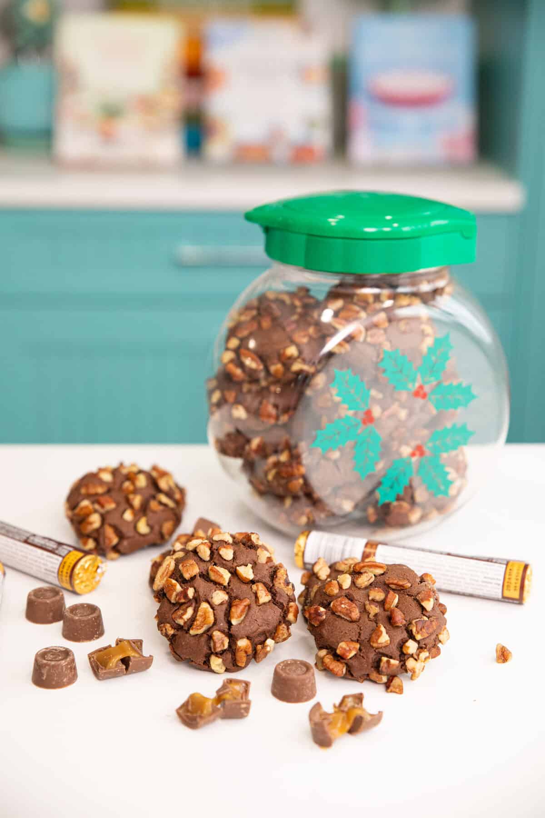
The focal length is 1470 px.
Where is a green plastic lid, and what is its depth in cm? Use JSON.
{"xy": [366, 231], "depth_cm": 77.0}
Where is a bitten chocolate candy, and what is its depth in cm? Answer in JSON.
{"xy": [216, 705], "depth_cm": 67.5}
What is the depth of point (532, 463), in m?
0.963
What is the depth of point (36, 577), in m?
0.790
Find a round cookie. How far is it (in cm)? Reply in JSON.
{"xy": [373, 619], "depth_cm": 70.2}
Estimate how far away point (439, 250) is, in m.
0.789
